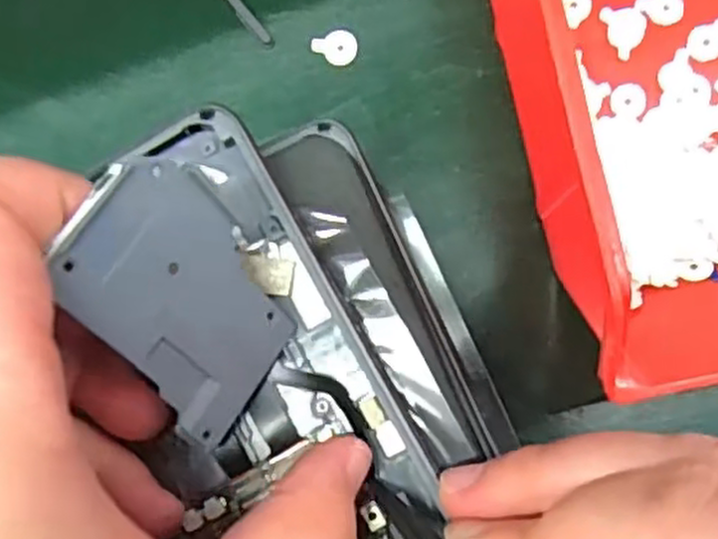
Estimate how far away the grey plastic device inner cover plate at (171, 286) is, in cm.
14.2
